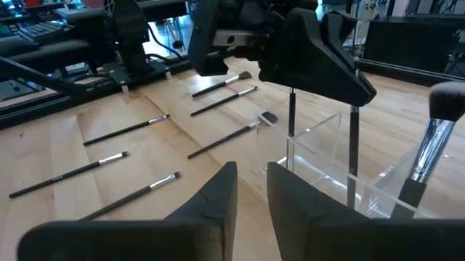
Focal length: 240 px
Input: Is the gripper currently to the right of the makeup brush at (447, 91), so that it must move left? Yes or no?
Output: No.
Input: Is the gripper currently to the right of the silver ferrule at (437, 135), so that it must move left? Yes or no?
Output: No.
Input: What's the vertical misalignment between the gripper heading and the makeup brush at (447, 91), seen in the wrist cam?
Output: Up by 0.9 in.
